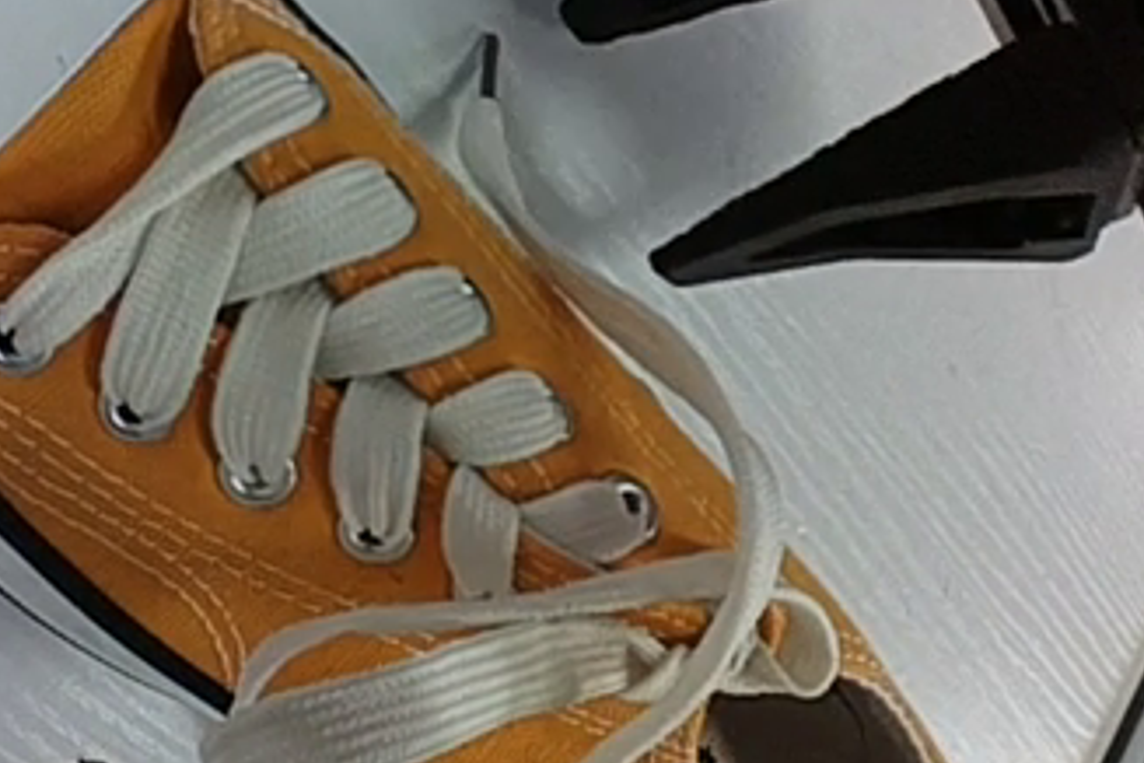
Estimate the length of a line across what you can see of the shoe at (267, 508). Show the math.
Real span ≈ 8.8 cm
Endpoints: (78, 639), (596, 281)
Apparent span = sqrt((596 - 78)^2 + (639 - 281)^2) = 630 px
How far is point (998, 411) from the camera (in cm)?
27.1
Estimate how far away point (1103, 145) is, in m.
0.142
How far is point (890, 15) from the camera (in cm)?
26.6
